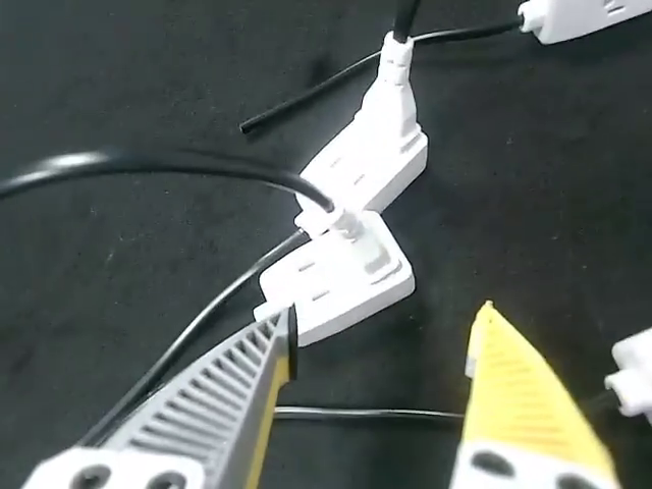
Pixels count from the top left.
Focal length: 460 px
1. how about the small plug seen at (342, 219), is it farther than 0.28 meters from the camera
no
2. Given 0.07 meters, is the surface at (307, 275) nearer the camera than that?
no
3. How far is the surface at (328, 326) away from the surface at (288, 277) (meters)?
Around 0.021 meters.
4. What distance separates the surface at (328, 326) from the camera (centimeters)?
Estimated at 15.0 centimeters.
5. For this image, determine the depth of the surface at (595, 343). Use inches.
About 5.9 inches.
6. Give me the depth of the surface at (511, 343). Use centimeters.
It's about 10.6 centimeters away.
